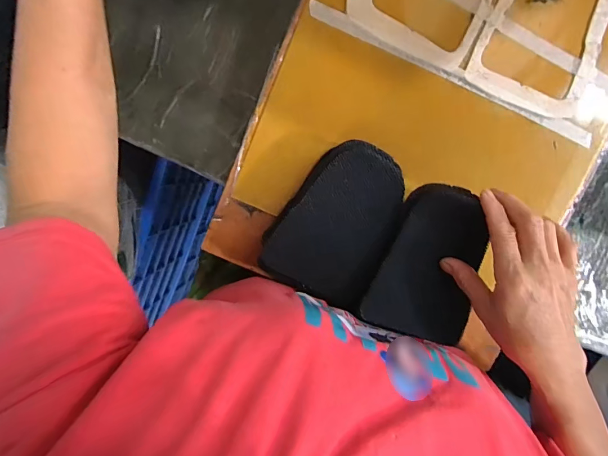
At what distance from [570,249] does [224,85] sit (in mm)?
387

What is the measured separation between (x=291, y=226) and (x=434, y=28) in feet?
1.229

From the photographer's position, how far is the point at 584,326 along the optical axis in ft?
1.471

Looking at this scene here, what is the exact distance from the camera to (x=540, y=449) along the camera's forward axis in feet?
0.890

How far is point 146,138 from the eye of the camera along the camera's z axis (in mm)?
452

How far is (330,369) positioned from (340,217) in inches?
6.08

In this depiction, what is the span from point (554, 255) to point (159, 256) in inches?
27.97

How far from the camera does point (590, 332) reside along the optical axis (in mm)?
448

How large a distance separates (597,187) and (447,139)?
21.4 cm

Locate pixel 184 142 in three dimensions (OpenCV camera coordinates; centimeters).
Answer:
(-13.5, -9.8, 45.2)

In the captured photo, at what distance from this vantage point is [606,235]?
0.439 m

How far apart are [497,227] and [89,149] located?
32.7cm

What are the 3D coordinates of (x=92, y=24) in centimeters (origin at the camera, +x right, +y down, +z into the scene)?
(-15.2, -14.7, 29.1)

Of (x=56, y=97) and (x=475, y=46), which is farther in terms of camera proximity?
(x=475, y=46)

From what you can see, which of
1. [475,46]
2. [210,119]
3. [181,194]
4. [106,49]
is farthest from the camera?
[181,194]

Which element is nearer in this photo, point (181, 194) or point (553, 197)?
point (553, 197)

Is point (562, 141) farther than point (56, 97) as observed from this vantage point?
Yes

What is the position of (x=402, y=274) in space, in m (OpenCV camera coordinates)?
(0.093, 0.044, 0.350)

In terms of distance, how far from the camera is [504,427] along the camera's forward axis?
0.261 meters

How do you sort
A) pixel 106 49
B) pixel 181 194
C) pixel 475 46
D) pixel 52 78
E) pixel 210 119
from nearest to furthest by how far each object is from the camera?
pixel 52 78 < pixel 106 49 < pixel 475 46 < pixel 210 119 < pixel 181 194

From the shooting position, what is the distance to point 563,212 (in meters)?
0.398

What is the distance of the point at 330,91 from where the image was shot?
0.395m

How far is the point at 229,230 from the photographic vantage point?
42.5 centimetres
